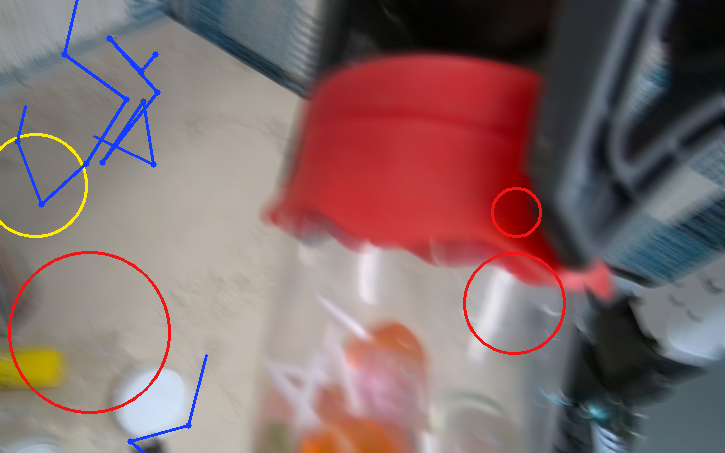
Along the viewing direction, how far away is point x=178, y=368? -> Approx. 31.0cm.
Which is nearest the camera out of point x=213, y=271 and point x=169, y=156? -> Point x=213, y=271.
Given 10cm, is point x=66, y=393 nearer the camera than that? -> No.
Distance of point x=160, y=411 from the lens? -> Approx. 27.6cm.
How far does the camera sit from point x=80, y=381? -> Approx. 27.5cm.
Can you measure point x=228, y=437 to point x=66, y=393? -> Approx. 12.9cm.
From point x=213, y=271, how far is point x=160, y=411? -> Approx. 13.8cm.
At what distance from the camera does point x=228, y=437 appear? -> Approx. 29.4cm.
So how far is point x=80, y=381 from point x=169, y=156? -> Approx. 25.8cm.
